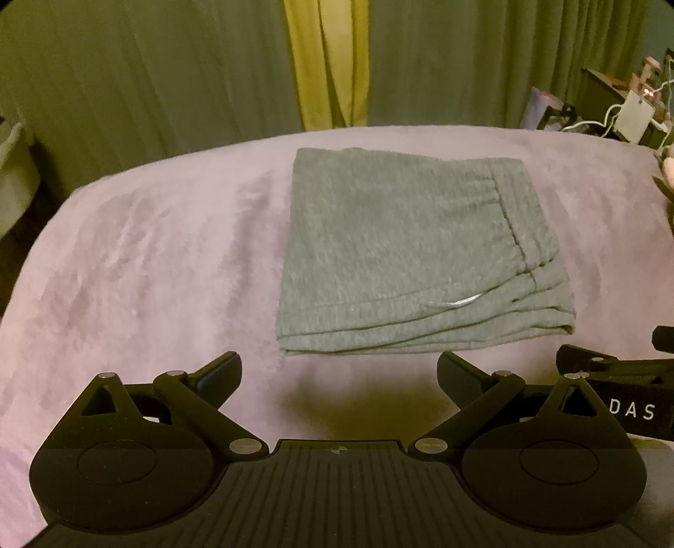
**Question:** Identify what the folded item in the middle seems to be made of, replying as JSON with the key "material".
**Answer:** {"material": "fabric"}

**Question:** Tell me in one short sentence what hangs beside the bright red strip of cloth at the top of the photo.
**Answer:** The bright strip of cloth at the top is yellow, not red, and dull greenish curtains hang on either side of it.

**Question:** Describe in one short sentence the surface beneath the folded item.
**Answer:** It is a soft, fuzzy pink cover that looks like it is spread over a bed.

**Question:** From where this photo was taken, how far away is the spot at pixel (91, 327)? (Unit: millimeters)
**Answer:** 344 millimetres

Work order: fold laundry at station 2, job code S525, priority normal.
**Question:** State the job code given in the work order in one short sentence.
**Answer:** The job code is S525.

